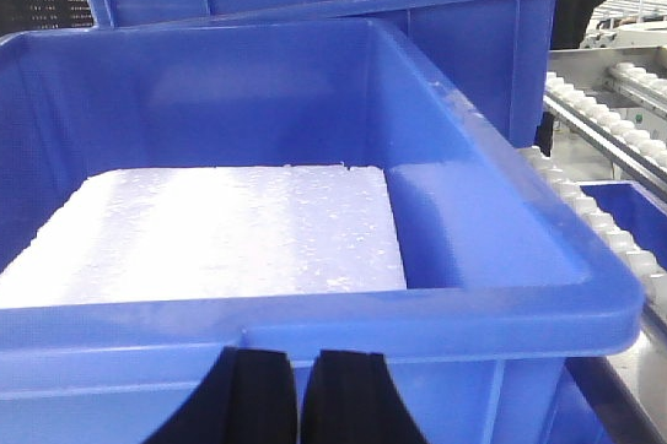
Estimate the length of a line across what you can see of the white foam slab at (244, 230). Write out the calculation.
True span ≈ 23.9 cm
Opposite edges: (34, 240), (394, 223)
Span in pixels = √((394 − 34)² + (240 − 223)²) = 360 px
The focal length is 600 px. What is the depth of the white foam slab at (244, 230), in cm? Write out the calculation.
Depth = focal length × true span / span in pixels = 600 × 23.9 / 360 = 39.8 cm
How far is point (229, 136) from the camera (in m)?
0.597
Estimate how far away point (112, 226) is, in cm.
41.9
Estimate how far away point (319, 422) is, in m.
0.092
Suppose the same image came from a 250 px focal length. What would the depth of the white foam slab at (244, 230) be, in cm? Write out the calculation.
Depth = focal length × true span / span in pixels = 250 × 23.9 / 360 = 16.6 cm
